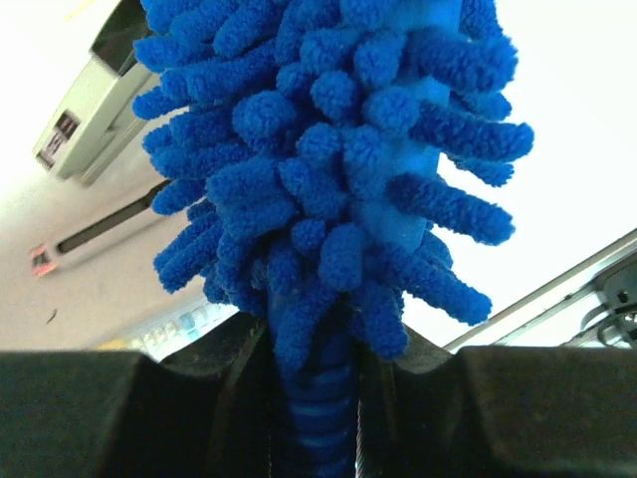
As far as I can tell, point (511, 210) is 29.0cm from the camera.
A straight line from point (295, 229) to point (87, 241) would be 25.4cm long.
The z-distance from the camera to point (34, 190) is 28.8cm.
A string stretched from point (34, 190) to point (184, 14) would measure 27.0cm.
